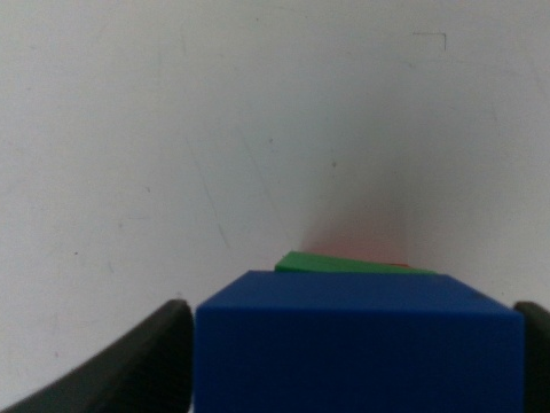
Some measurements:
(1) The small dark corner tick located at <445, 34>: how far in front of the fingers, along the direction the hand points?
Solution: 15.3 centimeters
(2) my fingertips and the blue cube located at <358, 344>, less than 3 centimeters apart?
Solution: yes
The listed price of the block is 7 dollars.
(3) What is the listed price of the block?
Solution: The listed price of the block is 7 dollars.
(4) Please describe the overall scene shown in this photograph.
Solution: A blue block is held between two dark gripper fingers at the bottom of the view. Part of a green object and a sliver of something red are visible just beyond it. The surface behind them is pale grey and bears a few light scratches and small specks.
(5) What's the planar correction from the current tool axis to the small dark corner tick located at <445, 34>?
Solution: 5.2 centimeters right, 6.1 centimeters up
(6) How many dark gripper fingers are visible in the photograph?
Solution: Two dark gripper fingers are visible.
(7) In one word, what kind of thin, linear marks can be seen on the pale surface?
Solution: Scratches
